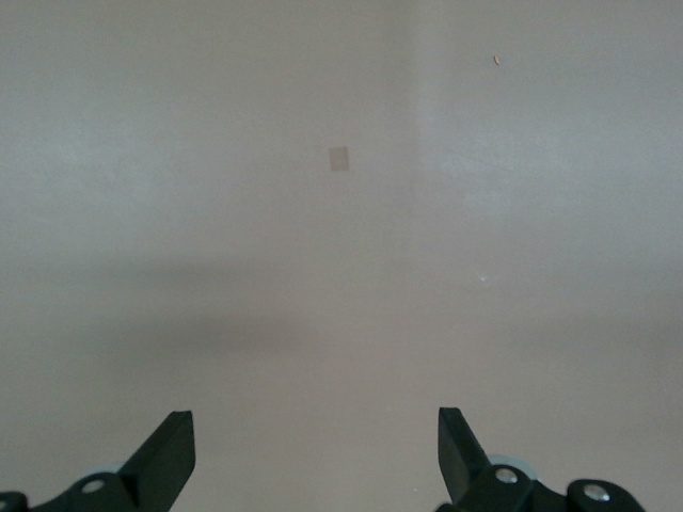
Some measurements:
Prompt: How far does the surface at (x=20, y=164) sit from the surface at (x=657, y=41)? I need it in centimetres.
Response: 82.2cm

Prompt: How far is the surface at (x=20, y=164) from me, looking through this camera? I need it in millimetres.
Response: 529mm

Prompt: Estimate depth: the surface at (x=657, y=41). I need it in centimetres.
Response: 51.2cm

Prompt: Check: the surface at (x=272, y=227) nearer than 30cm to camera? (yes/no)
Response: No

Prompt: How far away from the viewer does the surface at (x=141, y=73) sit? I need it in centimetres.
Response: 51.6cm

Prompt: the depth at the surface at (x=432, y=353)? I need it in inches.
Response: 22.2in

